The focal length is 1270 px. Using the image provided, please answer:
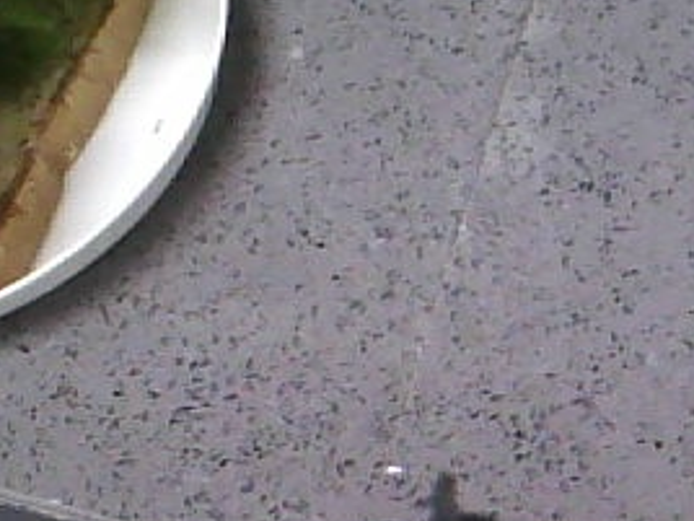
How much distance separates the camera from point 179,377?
322 millimetres

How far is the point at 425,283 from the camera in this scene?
1.054 ft

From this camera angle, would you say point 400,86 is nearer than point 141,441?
No

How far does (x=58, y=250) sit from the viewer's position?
339 millimetres

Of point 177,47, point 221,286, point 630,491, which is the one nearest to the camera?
point 630,491

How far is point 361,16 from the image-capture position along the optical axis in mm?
366

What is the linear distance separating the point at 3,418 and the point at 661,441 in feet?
0.533

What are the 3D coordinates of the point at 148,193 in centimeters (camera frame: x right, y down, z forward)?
(-5.1, -1.7, 32.9)

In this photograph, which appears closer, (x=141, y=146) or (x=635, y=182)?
(x=635, y=182)

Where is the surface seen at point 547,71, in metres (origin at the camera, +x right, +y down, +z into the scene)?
(0.055, -0.051, 0.345)

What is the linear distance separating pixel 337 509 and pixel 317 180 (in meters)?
0.091

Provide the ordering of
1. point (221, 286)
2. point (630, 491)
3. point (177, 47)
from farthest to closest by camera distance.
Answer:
1. point (177, 47)
2. point (221, 286)
3. point (630, 491)

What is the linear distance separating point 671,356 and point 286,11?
15.3 cm

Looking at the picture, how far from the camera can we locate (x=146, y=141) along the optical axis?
0.354m

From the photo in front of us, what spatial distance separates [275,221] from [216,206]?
1.8 cm

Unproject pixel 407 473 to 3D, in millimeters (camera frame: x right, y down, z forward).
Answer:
(14, 50, 299)

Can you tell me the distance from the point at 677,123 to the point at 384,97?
0.260 feet

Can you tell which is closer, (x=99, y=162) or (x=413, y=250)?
(x=413, y=250)

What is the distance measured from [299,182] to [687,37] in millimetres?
112

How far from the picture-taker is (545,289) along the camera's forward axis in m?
0.314

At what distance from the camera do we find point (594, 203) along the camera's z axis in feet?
1.060

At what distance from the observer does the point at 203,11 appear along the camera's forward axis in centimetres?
36.2

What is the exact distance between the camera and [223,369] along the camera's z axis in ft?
1.052
